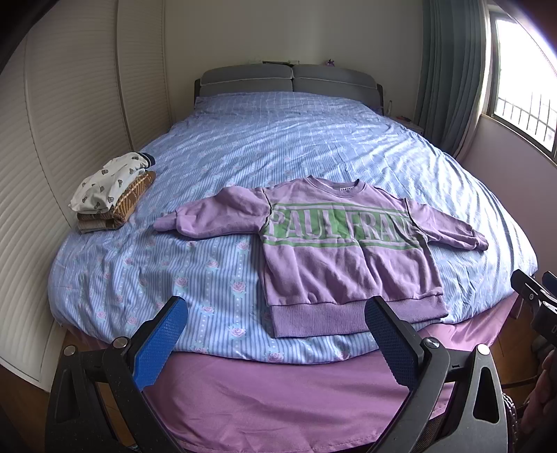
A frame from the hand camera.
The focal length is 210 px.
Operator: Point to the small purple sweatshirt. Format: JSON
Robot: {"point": [334, 251]}
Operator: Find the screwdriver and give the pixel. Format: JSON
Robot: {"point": null}
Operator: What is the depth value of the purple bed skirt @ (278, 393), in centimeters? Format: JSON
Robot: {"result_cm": 23.0}
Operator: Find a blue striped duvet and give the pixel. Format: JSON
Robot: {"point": [278, 139]}
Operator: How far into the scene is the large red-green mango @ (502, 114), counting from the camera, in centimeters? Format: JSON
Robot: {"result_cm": null}
